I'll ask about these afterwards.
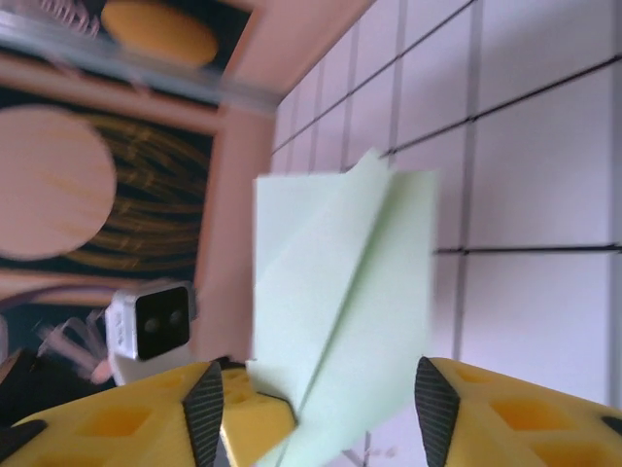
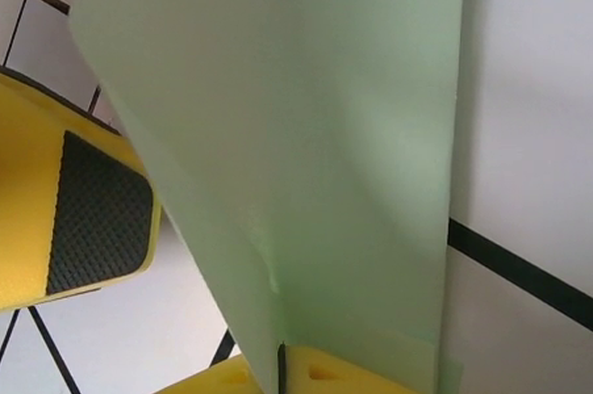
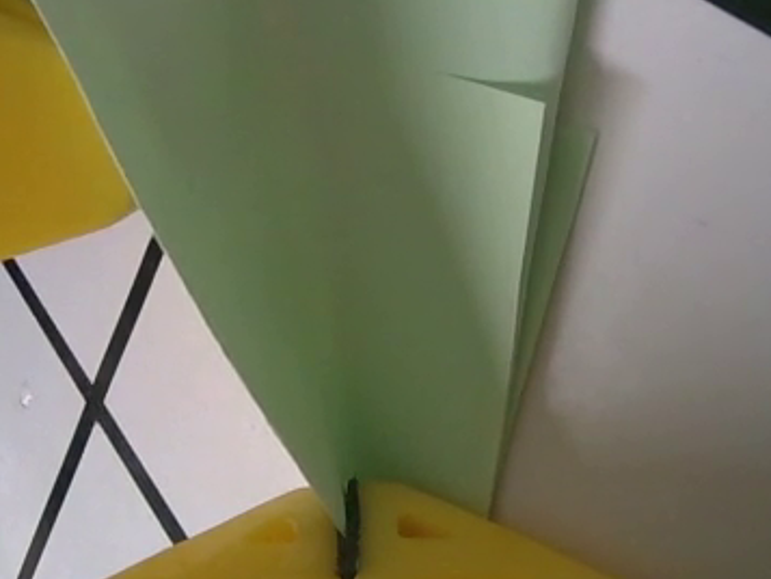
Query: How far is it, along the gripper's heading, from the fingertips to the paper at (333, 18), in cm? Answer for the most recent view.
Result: 1.2
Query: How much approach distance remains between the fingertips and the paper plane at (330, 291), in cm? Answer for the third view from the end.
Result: 7.9
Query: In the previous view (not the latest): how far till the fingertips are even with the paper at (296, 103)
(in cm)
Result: 4.0
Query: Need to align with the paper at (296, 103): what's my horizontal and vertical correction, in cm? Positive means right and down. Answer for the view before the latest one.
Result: [0.4, -3.9]
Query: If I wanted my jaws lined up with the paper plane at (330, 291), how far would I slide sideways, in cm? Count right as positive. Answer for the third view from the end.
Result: 0.7
